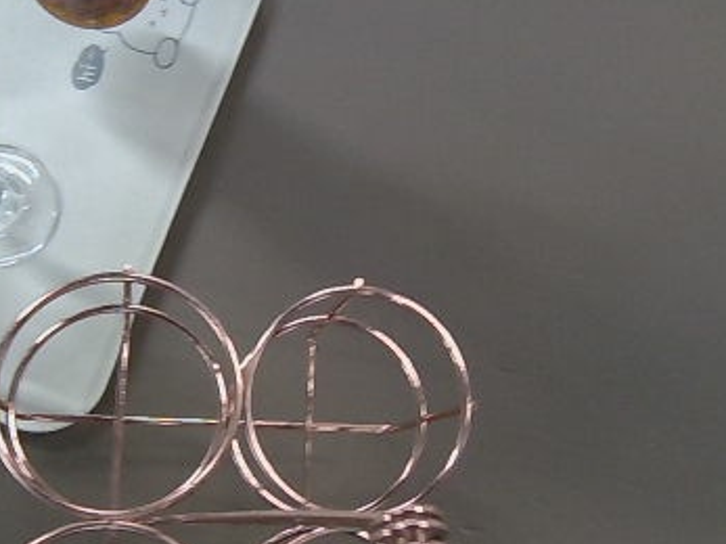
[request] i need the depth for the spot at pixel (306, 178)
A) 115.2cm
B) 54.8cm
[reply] B
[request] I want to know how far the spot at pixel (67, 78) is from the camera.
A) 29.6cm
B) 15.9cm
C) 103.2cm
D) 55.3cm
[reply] D
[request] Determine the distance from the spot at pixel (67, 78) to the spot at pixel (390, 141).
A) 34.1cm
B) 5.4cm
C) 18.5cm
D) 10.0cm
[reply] C
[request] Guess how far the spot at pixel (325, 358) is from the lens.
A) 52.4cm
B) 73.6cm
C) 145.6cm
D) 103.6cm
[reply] A
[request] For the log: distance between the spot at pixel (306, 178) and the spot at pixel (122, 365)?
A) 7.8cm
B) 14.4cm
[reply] B
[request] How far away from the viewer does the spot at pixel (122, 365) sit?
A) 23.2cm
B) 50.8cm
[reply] B
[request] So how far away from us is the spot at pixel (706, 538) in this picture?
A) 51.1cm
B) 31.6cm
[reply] A
